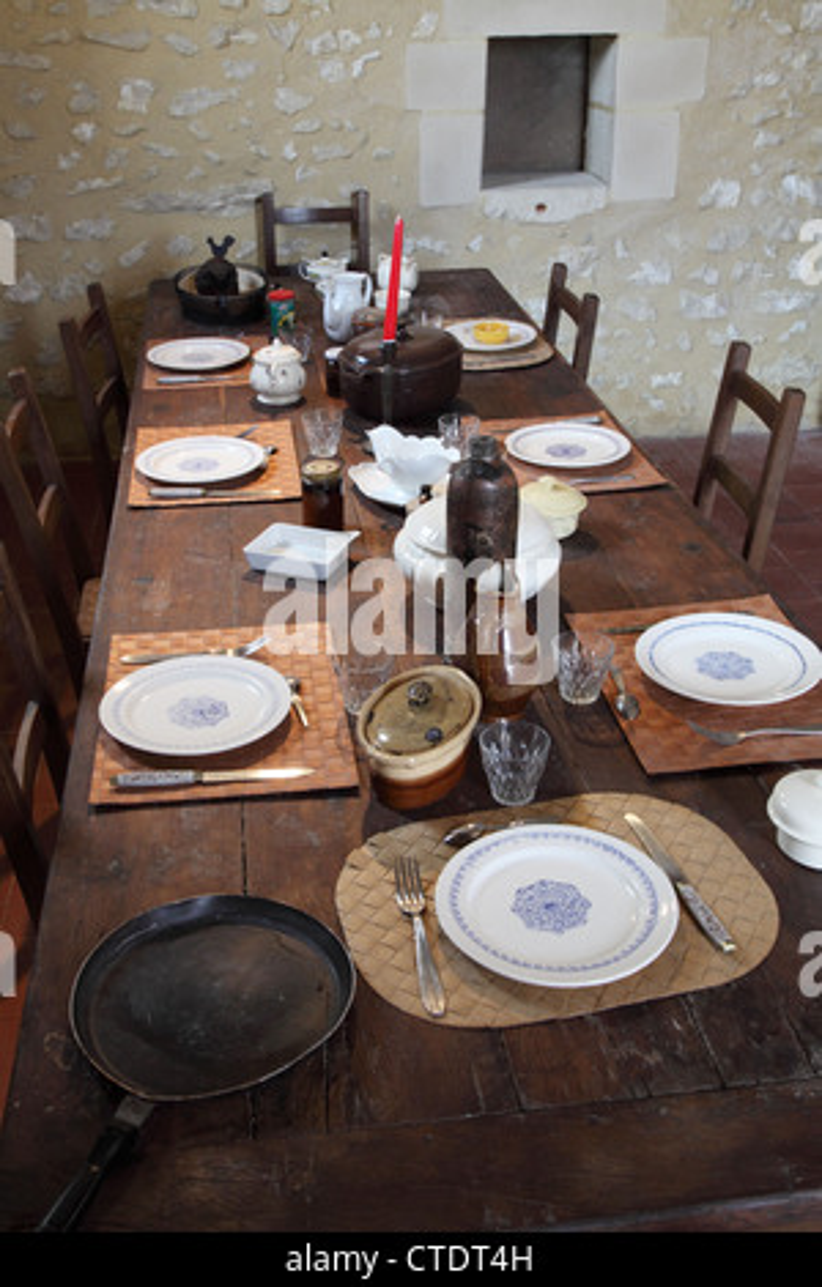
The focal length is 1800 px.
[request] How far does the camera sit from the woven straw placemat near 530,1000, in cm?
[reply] Maybe 172.5 cm.
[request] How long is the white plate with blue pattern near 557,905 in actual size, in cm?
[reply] Around 24.3 cm long.
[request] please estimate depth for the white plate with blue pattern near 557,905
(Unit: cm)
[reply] Roughly 180.9 cm.
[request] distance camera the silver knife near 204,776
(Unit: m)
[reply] The camera is 1.998 m from the silver knife near 204,776.
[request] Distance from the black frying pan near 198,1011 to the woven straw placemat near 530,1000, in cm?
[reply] Estimated: 32.0 cm.
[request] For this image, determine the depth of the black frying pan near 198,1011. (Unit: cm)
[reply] Somewhere near 173.4 cm.
